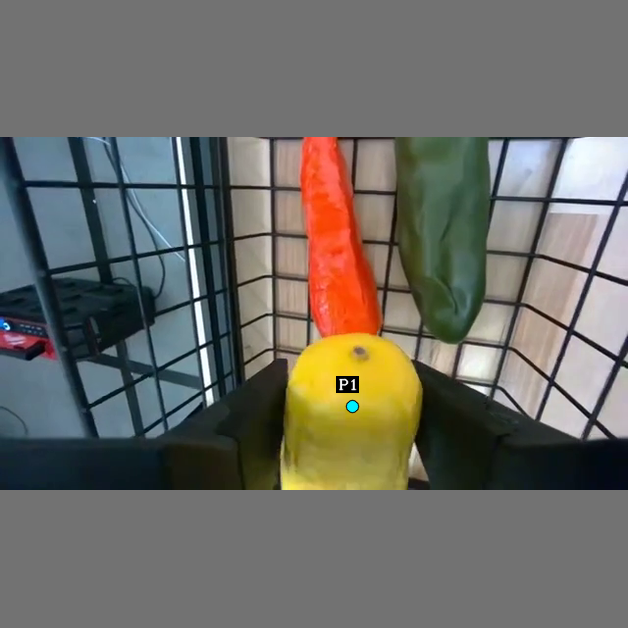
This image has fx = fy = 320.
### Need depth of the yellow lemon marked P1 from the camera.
0.074 m

